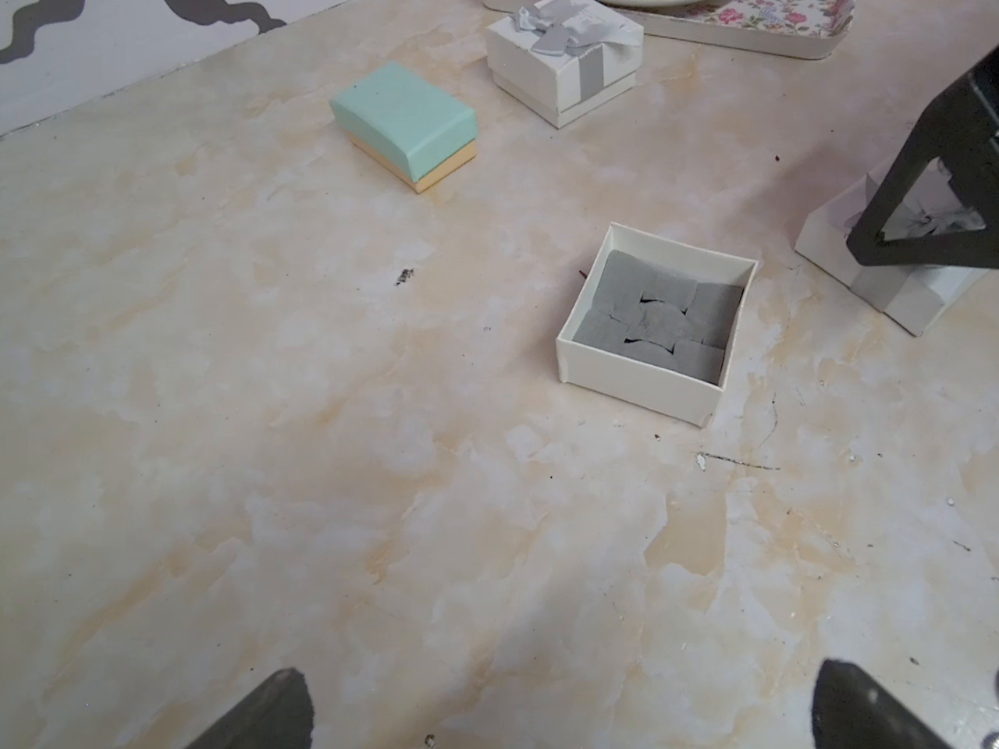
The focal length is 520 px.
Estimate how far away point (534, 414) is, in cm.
24.2
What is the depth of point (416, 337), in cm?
26.6
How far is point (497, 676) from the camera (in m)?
0.189
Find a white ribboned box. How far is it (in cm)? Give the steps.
Position in the image: (574, 76)
Opposite edges: (502, 88), (629, 19)
Apparent span = √((629 − 502)² + (88 − 19)²) = 145 px
Physical span ≈ 9.2 cm
Distance = focal length × physical span / apparent span = 520 × 9.2 / 145 = 33.0 cm
